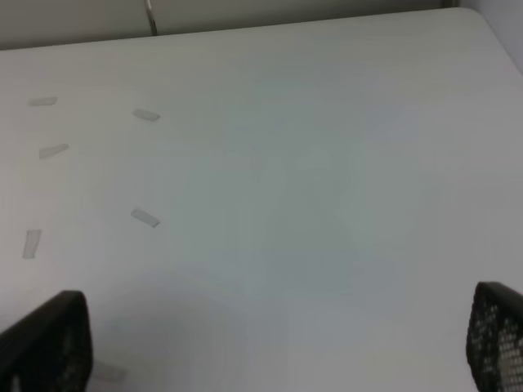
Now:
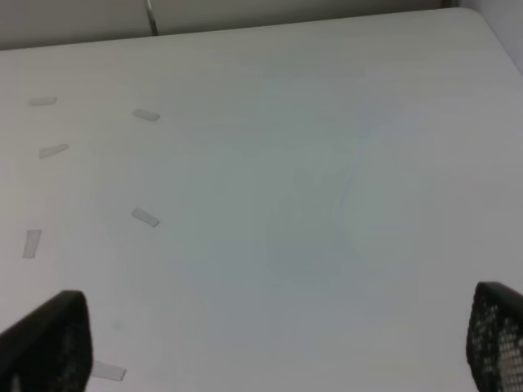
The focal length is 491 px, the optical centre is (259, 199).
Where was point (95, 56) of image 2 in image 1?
[94, 56]
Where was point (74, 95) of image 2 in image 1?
[74, 96]
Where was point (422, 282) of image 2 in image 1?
[422, 282]
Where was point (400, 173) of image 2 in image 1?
[399, 173]
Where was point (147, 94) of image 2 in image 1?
[147, 94]
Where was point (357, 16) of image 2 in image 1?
[357, 16]
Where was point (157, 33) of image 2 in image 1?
[156, 33]
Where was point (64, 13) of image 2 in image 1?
[64, 13]
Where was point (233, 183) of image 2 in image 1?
[232, 183]
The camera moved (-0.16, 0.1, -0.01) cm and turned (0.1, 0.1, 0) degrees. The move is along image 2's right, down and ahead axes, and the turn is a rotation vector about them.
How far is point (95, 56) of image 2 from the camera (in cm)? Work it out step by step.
Same point in image 1: (94, 56)
Lens distortion: small
With the camera's turn undone = (94, 56) rotated by (-0.1, -0.1, 0) degrees = (93, 57)
Shift in x = 93 - 95 = -2 px, too small to triangulate
Estimated depth ≈ 62.8 cm
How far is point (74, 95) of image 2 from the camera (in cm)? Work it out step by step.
Same point in image 1: (74, 96)
Lens distortion: small
With the camera's turn undone = (74, 96) rotated by (-0.1, -0.1, 0) degrees = (73, 97)
Shift in y = 97 - 95 = 2 px, too small to triangulate
Estimated depth ≈ 57.9 cm
